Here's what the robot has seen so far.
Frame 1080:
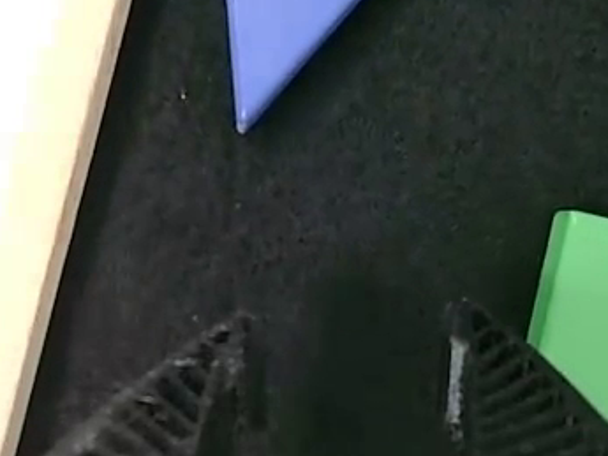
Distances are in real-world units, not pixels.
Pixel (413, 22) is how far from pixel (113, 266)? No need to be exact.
3 inches
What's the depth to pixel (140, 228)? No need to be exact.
6 inches
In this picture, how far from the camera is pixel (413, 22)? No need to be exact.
6 inches
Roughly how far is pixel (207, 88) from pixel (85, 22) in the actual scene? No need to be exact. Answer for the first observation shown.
1 inch
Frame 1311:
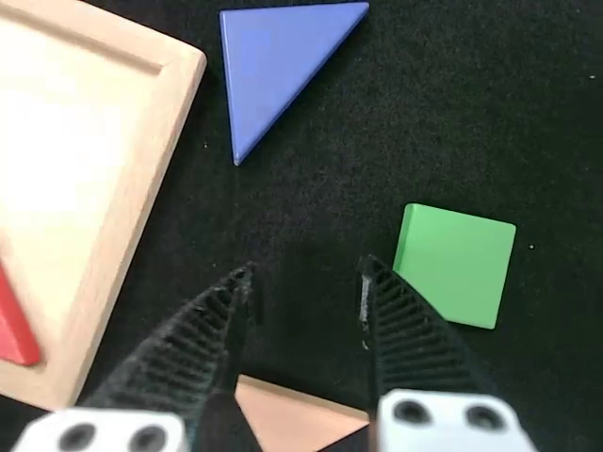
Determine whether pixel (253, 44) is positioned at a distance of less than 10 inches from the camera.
yes
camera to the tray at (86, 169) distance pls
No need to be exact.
6 inches
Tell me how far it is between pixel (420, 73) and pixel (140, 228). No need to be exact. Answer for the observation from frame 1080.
2 inches
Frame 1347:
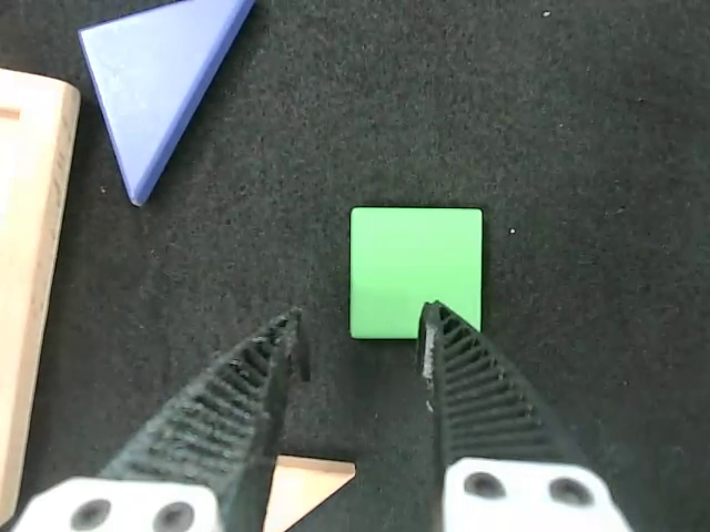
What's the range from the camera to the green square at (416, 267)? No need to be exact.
5 inches
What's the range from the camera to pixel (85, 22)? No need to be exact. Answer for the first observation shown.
6 inches
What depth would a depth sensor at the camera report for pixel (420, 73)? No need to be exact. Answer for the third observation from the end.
6 inches
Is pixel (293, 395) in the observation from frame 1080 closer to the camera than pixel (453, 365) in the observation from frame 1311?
no
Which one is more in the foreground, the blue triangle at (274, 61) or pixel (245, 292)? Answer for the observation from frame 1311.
pixel (245, 292)
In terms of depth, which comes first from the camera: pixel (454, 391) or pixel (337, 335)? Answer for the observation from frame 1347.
pixel (454, 391)
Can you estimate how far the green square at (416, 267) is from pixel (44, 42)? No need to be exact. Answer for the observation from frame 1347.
5 inches
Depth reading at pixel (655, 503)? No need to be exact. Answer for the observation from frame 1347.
6 inches
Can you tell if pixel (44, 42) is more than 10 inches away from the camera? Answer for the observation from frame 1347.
no
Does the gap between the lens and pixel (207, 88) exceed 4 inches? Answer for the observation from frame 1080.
yes
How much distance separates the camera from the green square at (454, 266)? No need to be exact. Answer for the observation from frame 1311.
5 inches
